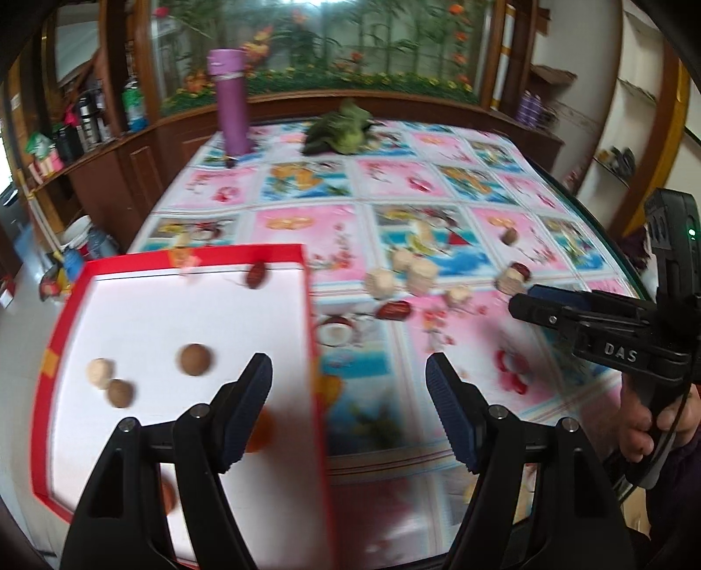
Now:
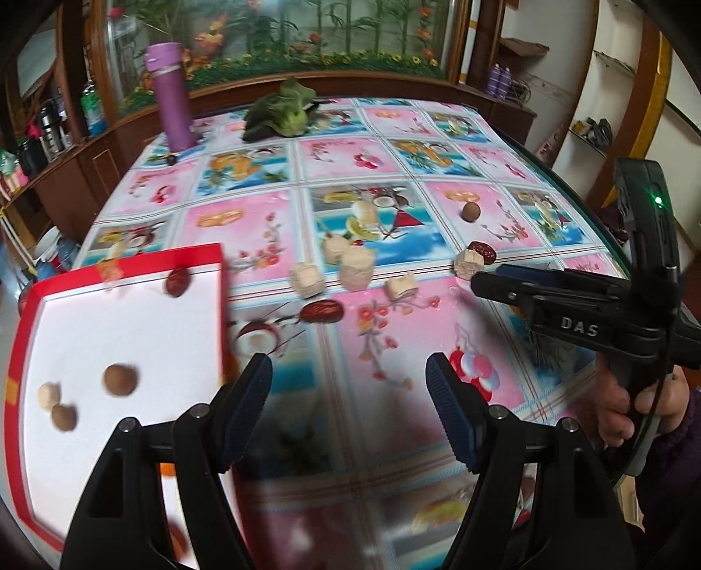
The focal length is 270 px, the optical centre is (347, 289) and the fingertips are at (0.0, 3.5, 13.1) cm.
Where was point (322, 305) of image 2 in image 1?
[397, 305]
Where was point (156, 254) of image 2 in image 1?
[234, 247]
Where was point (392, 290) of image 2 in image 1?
[451, 297]
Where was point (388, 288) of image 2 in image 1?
[448, 296]
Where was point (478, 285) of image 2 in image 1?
[517, 305]
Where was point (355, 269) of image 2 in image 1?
[423, 277]
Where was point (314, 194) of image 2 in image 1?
[377, 210]
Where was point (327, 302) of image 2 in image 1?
[401, 303]
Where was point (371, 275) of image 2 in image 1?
[432, 284]
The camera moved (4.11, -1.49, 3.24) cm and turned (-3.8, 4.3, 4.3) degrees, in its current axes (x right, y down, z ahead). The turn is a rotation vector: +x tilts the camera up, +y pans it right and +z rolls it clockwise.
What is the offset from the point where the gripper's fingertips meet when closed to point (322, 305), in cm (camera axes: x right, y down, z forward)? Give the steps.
Same point in image 1: (397, 305)
Lens distortion: small
Without the rotation = (397, 305) rotated by (3.8, -4.3, -4.3) degrees = (377, 284)
Shift in x = 377 - 322 = 55 px
Pixels from centre = 377 - 347 = 30 px
Depth = (focal length * move right - pixels from centre * move ahead) / shift = (270 * 4.11 - 30 * 3.24) / 55 = (1109.7 - 97.2) / 55 = 1012.5 / 55 = 18.4 cm
Right of the camera = (x - centre x) * depth / focal length = (322 - 347) * 18.4 / 270 = -1.7 cm
Down from the camera = (y - centre y) * depth / focal length = (305 - 289) * 18.4 / 270 = 1.1 cm
Offset = (right, down, depth) - fingertips = (-1.7, 1.1, 18.4) - (0.0, 3.5, 13.1) = (-1.7, -2.4, 5.3) cm
Between the fingers? no
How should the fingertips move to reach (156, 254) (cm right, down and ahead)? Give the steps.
Same point in image 1: (234, 247)
Lens distortion: too large to triangulate
Depth by eye ≈ 18.4 cm
Right of the camera ≈ -16.0 cm
Down from the camera ≈ -2.9 cm
Offset = (right, down, depth) - fingertips = (-16.0, -2.9, 18.4) - (0.0, 3.5, 13.1) = (-16.0, -6.4, 5.3) cm
Between the fingers? no
